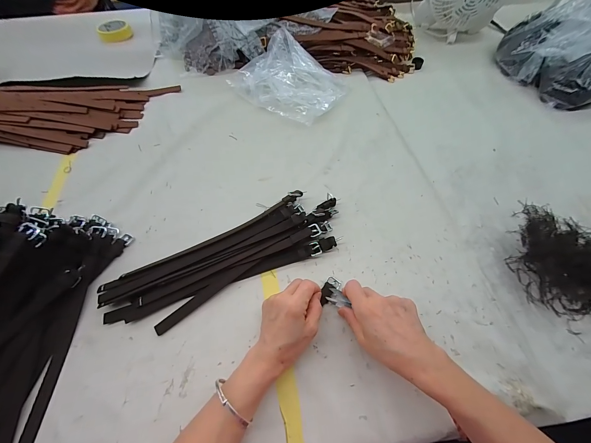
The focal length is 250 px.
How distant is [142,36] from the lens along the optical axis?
76.7cm

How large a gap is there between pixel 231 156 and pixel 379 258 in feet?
1.148

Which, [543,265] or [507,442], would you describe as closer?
[507,442]

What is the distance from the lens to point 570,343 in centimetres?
34.4

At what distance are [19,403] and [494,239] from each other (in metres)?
0.694

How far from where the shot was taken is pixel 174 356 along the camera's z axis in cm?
32.9

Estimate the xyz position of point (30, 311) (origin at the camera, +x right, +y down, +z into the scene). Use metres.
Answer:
(-0.339, 0.116, 0.321)

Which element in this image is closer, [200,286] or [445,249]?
[200,286]

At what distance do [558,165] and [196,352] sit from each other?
76.0 cm

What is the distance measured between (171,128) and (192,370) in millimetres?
481

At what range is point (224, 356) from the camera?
1.079ft

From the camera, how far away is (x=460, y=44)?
29.83 inches

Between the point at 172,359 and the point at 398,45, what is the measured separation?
848 mm

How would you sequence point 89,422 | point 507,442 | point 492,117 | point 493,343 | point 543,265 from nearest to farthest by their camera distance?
point 507,442, point 89,422, point 493,343, point 543,265, point 492,117

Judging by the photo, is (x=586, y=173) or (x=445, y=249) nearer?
(x=445, y=249)

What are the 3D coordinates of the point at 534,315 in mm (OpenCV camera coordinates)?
(344, 135, 362)

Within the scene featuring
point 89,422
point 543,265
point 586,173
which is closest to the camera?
point 89,422

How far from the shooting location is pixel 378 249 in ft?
1.338

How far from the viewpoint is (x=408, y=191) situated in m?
0.467

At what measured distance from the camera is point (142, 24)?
762 millimetres

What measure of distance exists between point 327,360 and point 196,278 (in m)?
0.218

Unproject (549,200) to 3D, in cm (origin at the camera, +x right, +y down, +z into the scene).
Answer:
(48.4, -4.0, 48.0)

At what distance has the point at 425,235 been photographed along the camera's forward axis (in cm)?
41.9
